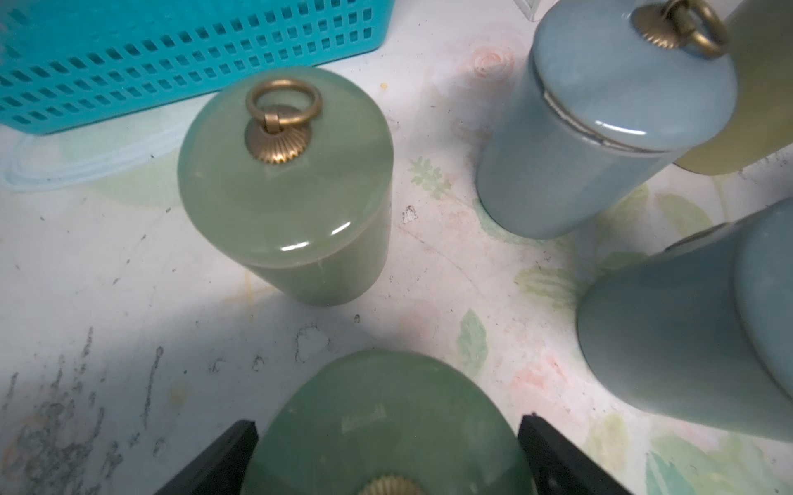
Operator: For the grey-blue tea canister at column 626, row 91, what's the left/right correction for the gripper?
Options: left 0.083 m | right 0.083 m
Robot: right 0.083 m
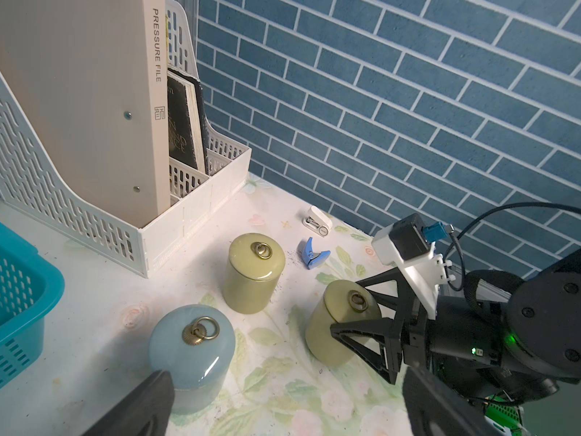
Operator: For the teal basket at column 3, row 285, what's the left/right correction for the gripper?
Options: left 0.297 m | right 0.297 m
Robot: left 0.297 m
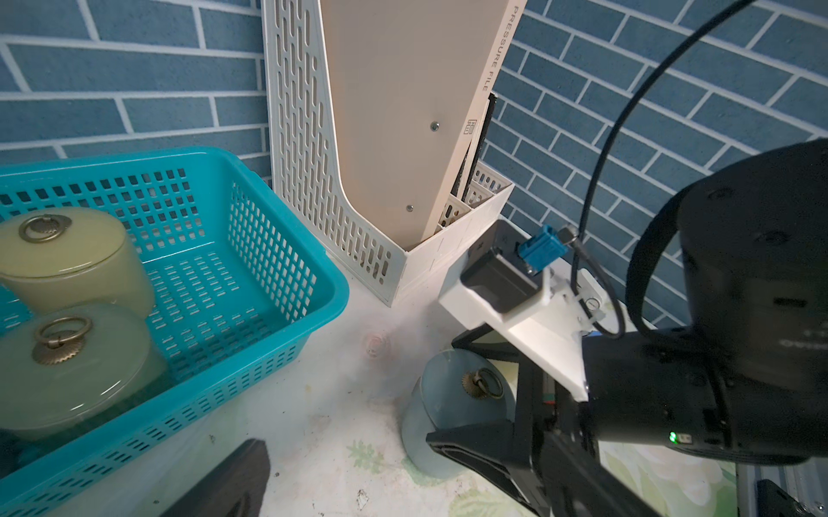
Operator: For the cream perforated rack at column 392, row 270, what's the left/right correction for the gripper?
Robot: left 0.015 m
